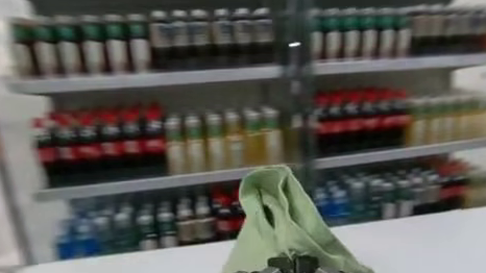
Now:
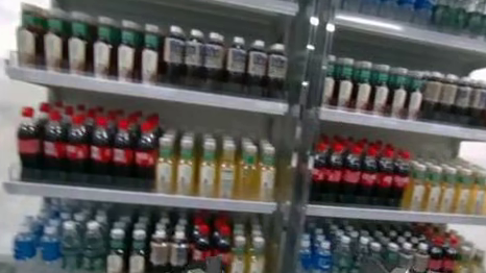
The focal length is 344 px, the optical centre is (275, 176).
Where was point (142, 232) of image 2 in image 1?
[166, 215]
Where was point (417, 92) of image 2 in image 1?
[405, 29]
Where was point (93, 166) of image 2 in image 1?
[109, 161]
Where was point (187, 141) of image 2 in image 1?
[191, 120]
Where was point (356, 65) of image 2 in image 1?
[341, 13]
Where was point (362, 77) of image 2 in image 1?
[348, 25]
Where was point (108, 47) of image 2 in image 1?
[98, 44]
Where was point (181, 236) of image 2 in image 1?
[204, 210]
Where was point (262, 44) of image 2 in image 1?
[245, 11]
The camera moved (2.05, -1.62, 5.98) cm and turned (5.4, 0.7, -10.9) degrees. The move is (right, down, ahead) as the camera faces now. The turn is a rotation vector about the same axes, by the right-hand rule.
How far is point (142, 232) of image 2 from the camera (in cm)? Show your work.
Match in image 1: (166, 215)
Lens distortion: small
Corrected for the turn = (166, 215) rotated by (-5.4, -0.7, 10.9) degrees = (151, 226)
Disparity in x = 151 - 142 = 9 px, too small to triangulate
Estimated depth ≈ 121.5 cm
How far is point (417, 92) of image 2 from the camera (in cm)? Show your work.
Match in image 1: (405, 29)
Lens distortion: small
Corrected for the turn = (405, 29) rotated by (-5.4, -0.7, 10.9) degrees = (418, 92)
Disparity in x = 418 - 417 = 1 px, too small to triangulate
Estimated depth ≈ 133.1 cm
